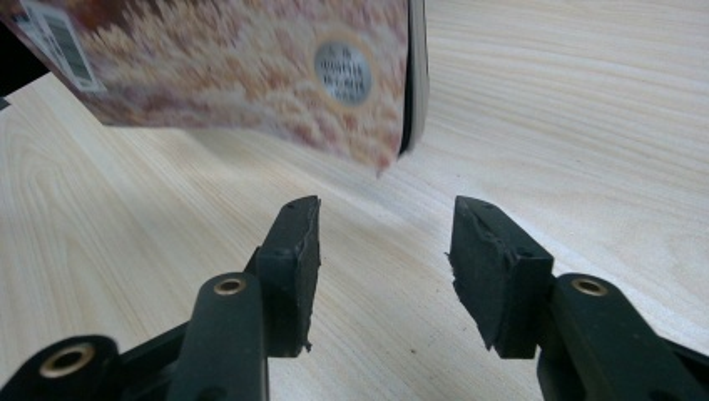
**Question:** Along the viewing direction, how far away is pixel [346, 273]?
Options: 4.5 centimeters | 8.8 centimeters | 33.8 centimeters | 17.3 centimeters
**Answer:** 17.3 centimeters

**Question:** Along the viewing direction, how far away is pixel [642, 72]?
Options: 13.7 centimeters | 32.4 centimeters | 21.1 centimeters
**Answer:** 21.1 centimeters

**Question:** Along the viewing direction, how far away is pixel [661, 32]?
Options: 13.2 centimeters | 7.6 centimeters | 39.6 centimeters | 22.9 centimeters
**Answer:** 22.9 centimeters

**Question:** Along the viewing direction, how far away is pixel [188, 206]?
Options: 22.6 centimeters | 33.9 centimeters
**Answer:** 22.6 centimeters

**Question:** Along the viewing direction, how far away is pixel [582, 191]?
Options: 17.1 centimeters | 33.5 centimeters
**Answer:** 17.1 centimeters

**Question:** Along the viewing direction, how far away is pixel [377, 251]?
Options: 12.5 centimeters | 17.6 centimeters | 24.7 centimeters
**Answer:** 17.6 centimeters

